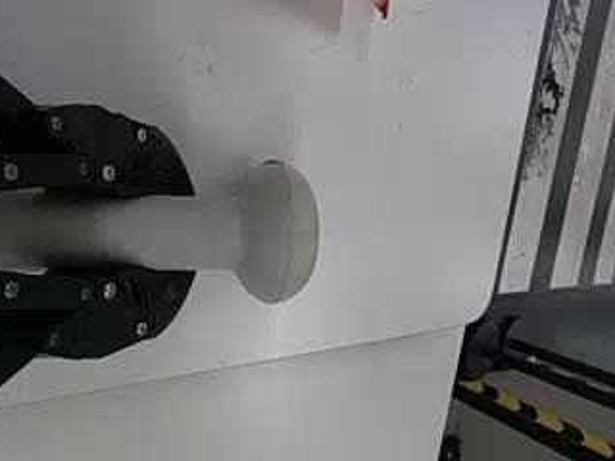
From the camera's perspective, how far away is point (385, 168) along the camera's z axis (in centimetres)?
33.1

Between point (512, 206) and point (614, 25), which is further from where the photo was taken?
point (614, 25)

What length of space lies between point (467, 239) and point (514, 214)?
76.18 inches

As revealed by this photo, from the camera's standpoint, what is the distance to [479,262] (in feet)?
1.486

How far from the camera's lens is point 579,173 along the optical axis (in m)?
2.625

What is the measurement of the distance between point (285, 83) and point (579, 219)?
3148 mm

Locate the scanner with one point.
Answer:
[281,231]

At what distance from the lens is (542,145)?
7.243 feet

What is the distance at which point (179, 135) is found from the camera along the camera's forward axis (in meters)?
0.225

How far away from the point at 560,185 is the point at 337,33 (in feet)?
8.730

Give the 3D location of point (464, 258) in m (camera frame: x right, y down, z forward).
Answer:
(0.164, 0.029, 0.430)

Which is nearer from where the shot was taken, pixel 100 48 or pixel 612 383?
pixel 100 48

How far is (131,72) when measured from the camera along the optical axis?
8.06 inches

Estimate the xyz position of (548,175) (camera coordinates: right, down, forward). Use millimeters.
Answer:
(1385, -315, 2329)

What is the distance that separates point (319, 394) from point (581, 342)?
3.792 m

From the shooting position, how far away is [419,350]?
469 millimetres

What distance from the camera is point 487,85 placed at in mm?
399

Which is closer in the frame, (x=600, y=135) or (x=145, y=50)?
(x=145, y=50)
